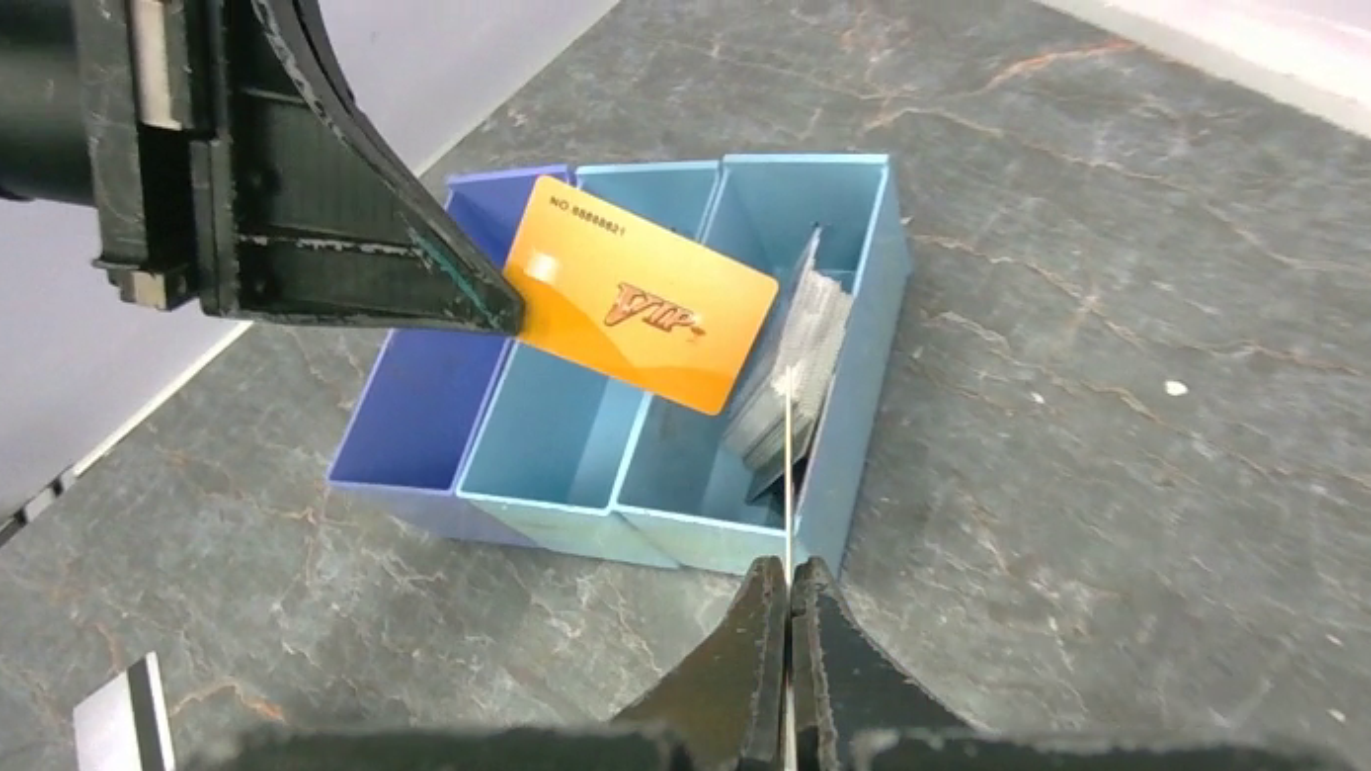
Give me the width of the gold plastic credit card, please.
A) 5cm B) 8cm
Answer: A
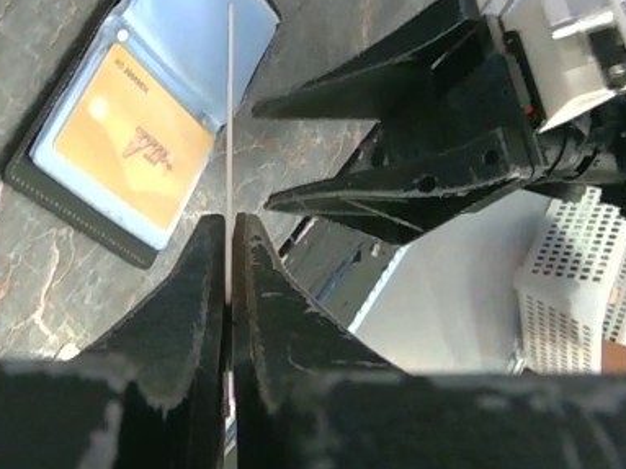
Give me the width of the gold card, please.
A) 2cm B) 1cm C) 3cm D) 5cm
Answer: D
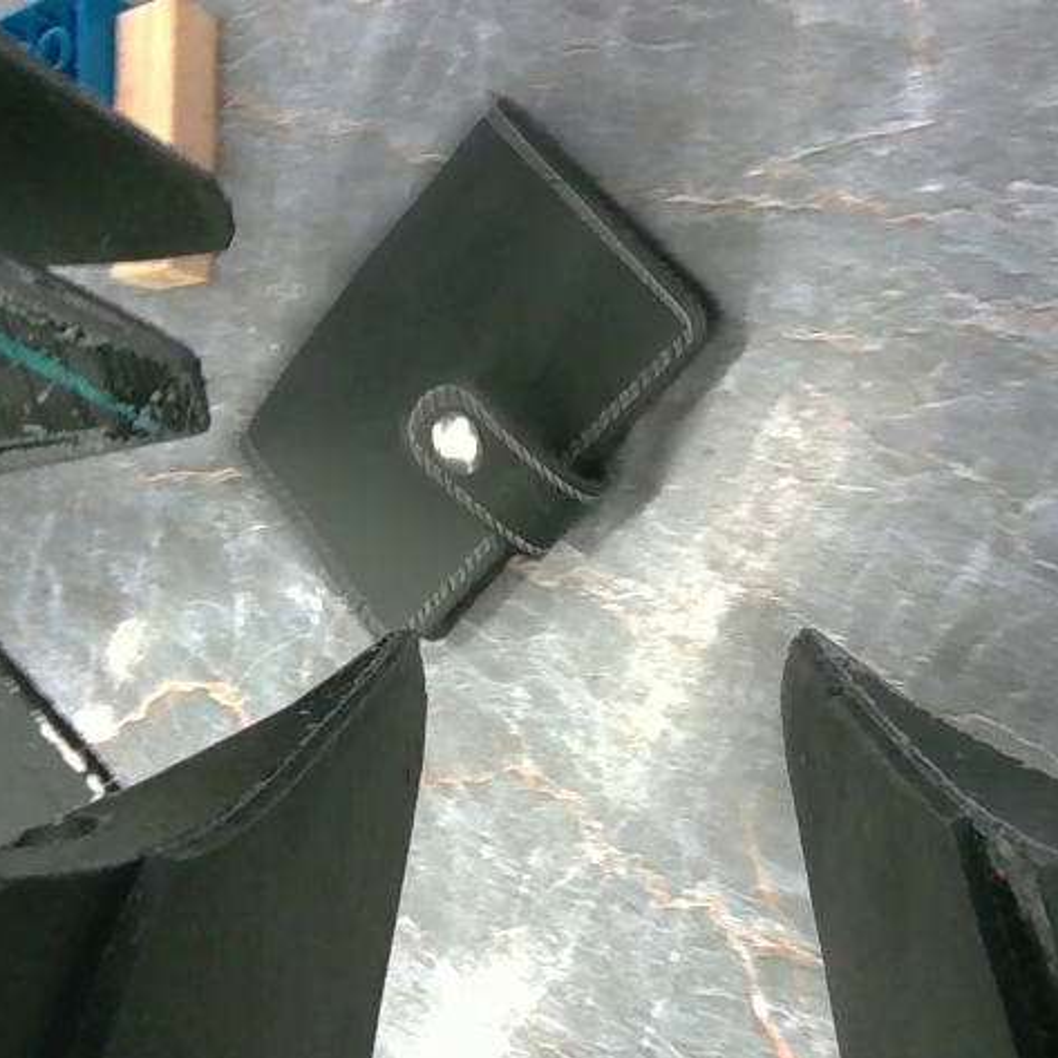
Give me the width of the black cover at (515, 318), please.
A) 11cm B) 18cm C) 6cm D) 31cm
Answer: A
